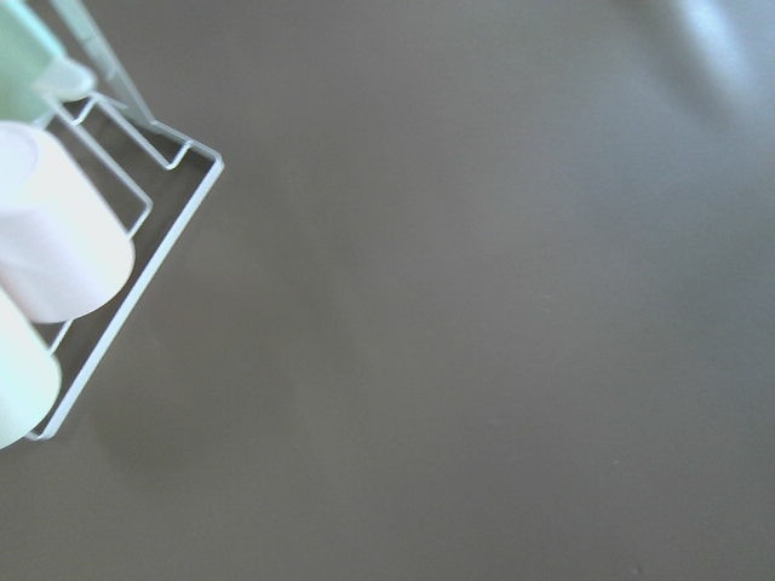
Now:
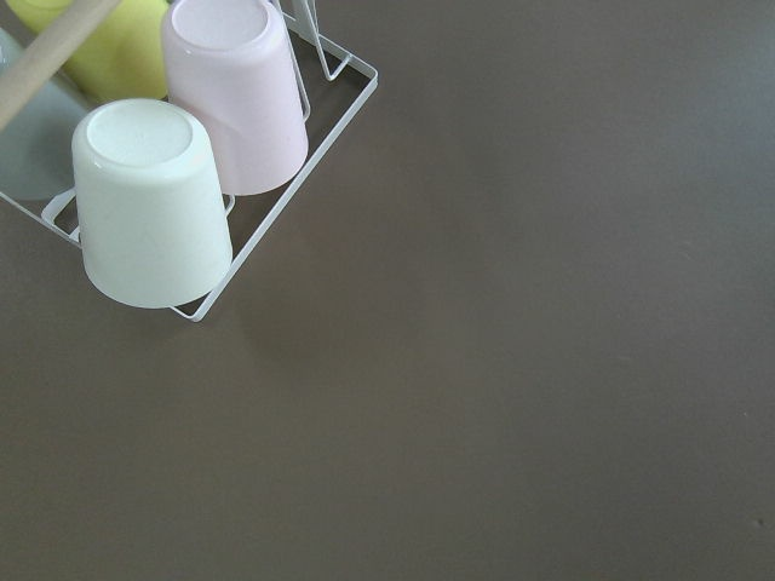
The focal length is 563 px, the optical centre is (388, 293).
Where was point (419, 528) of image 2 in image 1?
out of view
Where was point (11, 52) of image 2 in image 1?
out of view
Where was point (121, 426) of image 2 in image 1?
out of view
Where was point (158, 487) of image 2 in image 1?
out of view
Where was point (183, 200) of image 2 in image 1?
out of view
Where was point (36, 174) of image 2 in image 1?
out of view
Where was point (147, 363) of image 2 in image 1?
out of view
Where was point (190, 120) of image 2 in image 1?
out of view
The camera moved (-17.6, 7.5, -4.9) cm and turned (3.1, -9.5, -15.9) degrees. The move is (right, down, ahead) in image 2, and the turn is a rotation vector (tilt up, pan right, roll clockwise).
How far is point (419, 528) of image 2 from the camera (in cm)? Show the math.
Same point in image 1: out of view, so can't triangulate
Estimated depth ~ 36.1 cm
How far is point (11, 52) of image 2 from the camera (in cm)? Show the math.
Same point in image 1: out of view, so can't triangulate
Estimated depth ~ 25.5 cm
